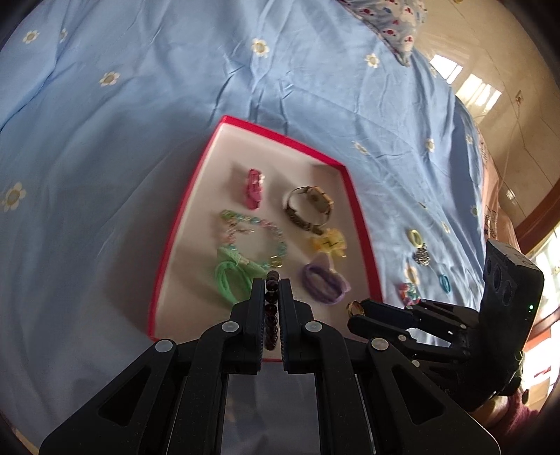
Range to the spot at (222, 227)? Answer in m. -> Its depth is about 0.202m.
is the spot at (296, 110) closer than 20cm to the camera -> No.
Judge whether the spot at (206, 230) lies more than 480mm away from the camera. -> No.
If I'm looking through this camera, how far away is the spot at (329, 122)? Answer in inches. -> Approximately 17.4in.
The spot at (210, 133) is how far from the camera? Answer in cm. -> Roughly 28.1cm from the viewpoint.
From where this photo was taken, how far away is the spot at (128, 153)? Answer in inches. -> It's 8.5in away.
